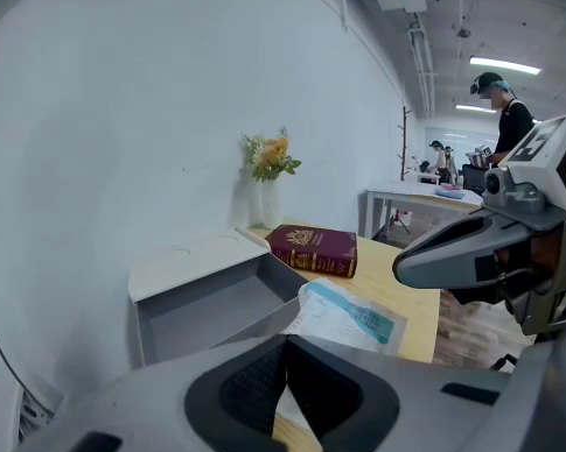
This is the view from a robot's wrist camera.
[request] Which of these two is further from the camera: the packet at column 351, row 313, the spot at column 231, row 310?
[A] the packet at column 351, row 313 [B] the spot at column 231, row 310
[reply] B
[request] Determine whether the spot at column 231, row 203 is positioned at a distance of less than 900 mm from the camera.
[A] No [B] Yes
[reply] B
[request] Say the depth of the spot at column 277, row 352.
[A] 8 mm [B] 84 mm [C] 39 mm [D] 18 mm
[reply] B
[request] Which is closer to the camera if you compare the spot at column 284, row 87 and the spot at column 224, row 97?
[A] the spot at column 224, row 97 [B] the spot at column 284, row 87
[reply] A
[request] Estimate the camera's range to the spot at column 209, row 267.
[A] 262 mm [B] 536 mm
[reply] A
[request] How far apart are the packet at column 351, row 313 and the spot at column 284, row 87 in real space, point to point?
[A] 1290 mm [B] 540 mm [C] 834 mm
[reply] C
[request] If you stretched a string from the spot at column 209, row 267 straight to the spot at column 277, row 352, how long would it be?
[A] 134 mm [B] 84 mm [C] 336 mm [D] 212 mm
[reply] D
